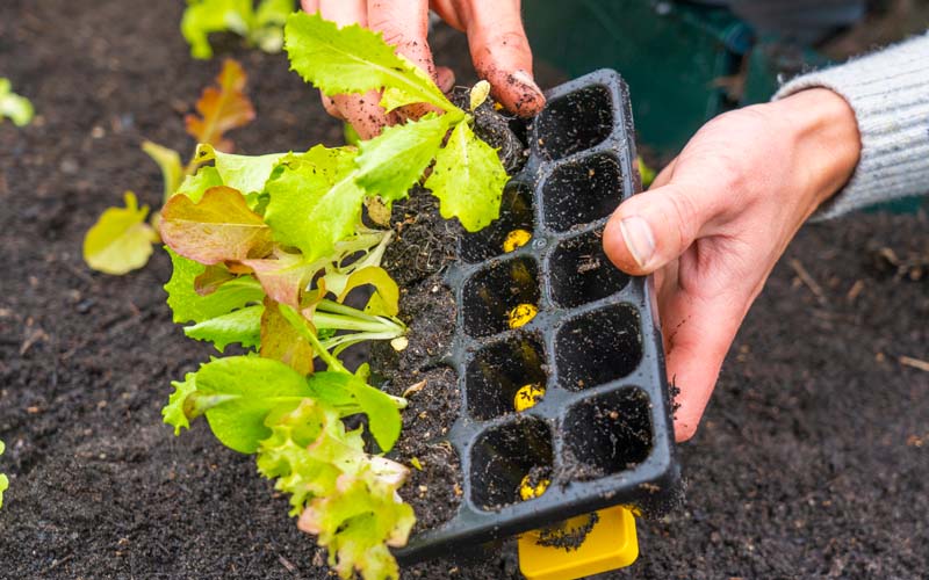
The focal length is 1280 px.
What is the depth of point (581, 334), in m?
0.473
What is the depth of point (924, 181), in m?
0.581
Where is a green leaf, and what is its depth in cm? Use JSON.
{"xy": [354, 62], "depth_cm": 47.3}
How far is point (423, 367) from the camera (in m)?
0.487
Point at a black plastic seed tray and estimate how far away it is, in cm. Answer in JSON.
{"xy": [562, 341], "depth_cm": 47.0}
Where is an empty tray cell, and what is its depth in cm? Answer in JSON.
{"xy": [607, 434], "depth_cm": 45.6}
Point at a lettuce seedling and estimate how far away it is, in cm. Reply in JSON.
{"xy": [403, 143], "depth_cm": 45.9}
